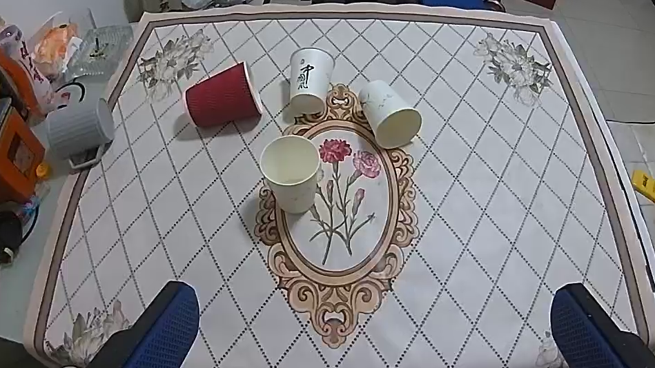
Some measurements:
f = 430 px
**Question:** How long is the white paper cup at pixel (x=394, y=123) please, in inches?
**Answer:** About 4.1 inches

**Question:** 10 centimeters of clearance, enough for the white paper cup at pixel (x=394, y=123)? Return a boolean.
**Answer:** True

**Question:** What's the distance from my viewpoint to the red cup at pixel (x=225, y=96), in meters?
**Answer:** About 0.589 meters

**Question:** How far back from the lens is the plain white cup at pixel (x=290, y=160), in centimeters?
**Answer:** About 51.7 centimeters

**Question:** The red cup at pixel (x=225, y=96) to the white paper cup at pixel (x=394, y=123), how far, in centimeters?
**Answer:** About 24.8 centimeters

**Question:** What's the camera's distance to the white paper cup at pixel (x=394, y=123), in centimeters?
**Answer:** About 59.0 centimeters

